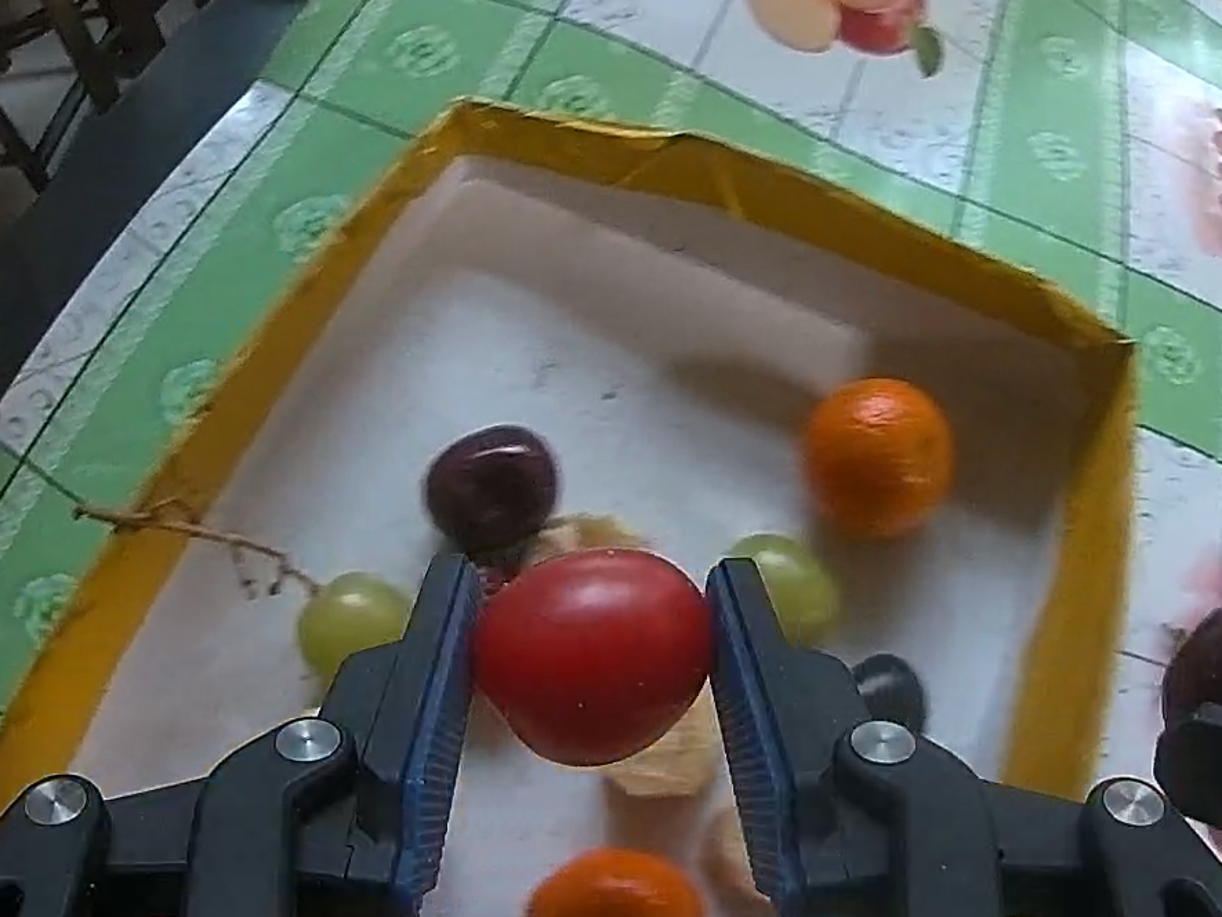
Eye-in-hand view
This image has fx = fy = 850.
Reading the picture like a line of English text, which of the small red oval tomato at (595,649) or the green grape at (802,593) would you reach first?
the small red oval tomato

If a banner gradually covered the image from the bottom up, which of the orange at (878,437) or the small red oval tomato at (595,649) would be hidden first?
the small red oval tomato

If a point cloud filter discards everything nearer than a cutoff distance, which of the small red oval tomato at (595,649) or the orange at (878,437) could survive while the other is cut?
the orange

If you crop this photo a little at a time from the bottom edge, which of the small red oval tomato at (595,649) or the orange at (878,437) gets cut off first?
the small red oval tomato

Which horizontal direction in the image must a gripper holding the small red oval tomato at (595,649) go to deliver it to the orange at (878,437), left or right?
right

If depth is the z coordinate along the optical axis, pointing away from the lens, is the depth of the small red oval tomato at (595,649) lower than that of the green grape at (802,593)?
yes

